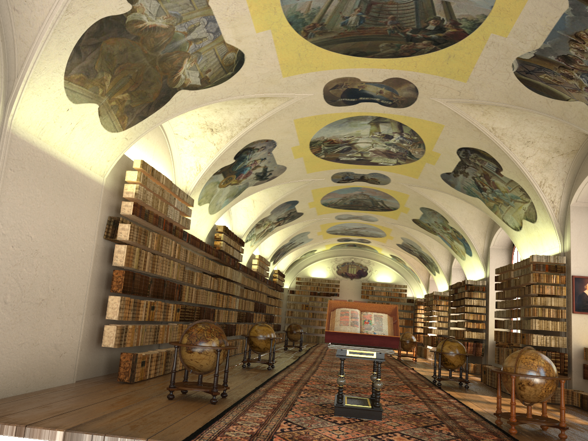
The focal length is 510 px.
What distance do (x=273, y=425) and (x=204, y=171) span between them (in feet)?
30.1

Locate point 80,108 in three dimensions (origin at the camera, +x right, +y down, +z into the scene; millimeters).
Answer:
(-3796, -2173, 9036)

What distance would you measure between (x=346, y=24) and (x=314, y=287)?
30.1 meters

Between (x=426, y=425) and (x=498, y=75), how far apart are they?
7290mm

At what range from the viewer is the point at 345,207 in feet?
85.6

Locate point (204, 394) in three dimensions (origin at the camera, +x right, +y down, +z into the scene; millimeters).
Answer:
(-1743, 3183, 9877)

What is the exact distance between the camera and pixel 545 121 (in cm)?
1243

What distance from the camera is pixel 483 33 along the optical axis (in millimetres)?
9734

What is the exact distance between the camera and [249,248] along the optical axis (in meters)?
25.4

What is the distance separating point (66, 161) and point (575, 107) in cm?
995

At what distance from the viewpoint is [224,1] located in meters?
8.96

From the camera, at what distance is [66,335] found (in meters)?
9.66

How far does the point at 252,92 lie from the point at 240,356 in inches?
435

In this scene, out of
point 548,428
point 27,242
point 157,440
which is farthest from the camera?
point 548,428

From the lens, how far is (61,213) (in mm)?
9243

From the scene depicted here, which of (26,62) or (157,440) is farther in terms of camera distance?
(26,62)

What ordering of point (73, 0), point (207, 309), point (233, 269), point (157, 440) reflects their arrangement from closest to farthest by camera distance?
point (157, 440)
point (73, 0)
point (207, 309)
point (233, 269)

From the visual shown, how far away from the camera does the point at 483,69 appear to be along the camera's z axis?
35.7 ft

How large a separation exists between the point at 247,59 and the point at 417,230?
18.1 meters

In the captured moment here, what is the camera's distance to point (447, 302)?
29.0 metres

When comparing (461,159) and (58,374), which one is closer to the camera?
(58,374)

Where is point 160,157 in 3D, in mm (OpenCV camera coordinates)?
(-3672, -2010, 14005)

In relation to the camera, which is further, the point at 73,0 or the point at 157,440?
the point at 73,0
